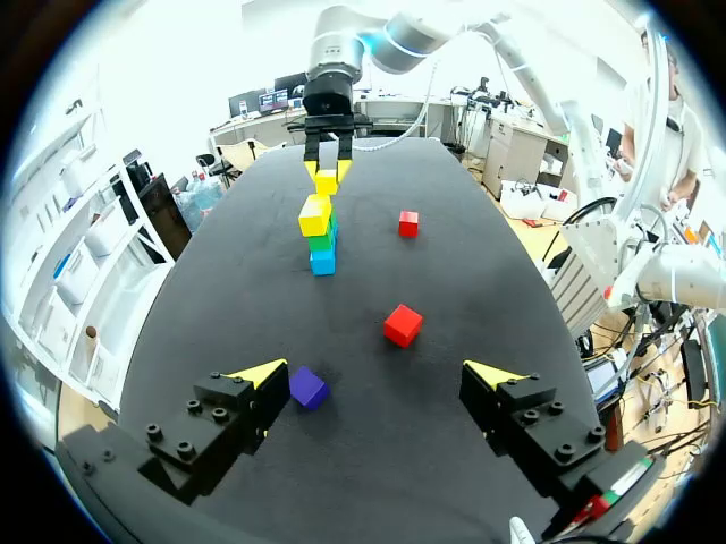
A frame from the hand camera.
Are the camera and the purple cube at <307, 389> less than 10 cm apart? Reply YES or NO.
NO
Distance, the point at <491, 393> to the purple cube at <307, 389>? Tell me briefly.
About 17.9 cm, straight-line.
Need depth of the point at <344, 392> from the camera. Answer in a sentence.
It's about 22.6 cm away.
How far into the scene is the point at <407, 78>, counting from the camera? Tell me briefly.
203.1 cm.
Need depth of the point at <491, 393> from the camera. Answer in a sentence.
That's 7.2 cm.
Is the separation between the point at <418, 405> and the camera under 10 cm? Reply YES or NO.
NO
What distance is the point at <290, 422> from the camera at? Tell me briefly.
Roughly 20.2 cm from the viewpoint.
How far away does the point at <208, 185> sit from the point where this was shot? Answer in a sentence.
It's roughly 160.5 cm from the lens.
